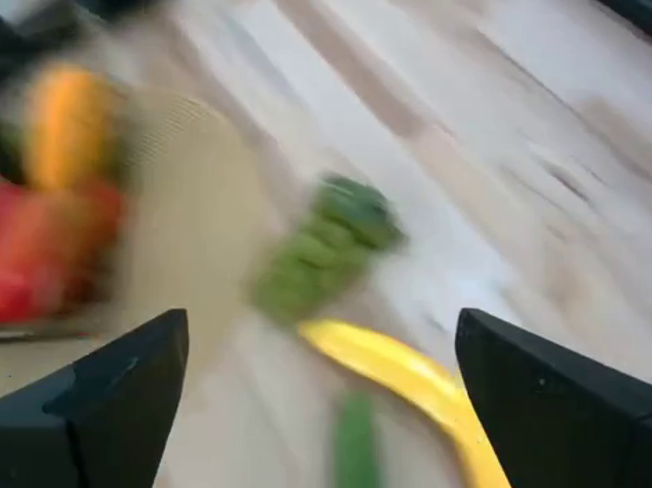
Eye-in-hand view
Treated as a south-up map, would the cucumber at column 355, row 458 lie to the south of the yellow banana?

no

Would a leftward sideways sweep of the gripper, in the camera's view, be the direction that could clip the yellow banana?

no

